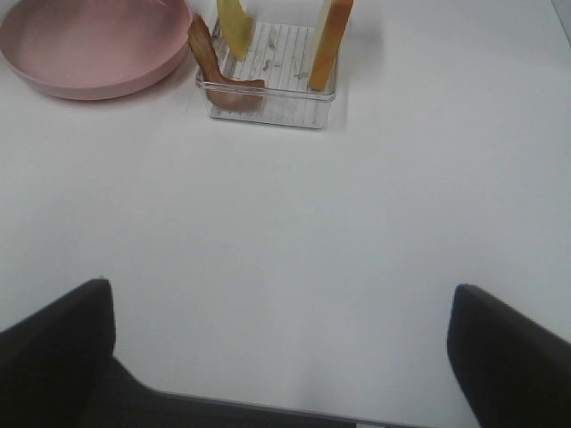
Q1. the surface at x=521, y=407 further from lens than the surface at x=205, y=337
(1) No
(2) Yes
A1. 1

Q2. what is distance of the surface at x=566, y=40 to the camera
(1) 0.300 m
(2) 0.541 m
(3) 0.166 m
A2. 2

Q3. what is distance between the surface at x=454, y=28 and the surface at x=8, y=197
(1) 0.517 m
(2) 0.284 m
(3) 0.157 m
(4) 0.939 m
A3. 1

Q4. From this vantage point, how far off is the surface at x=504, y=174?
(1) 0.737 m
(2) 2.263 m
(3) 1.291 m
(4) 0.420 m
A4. 4

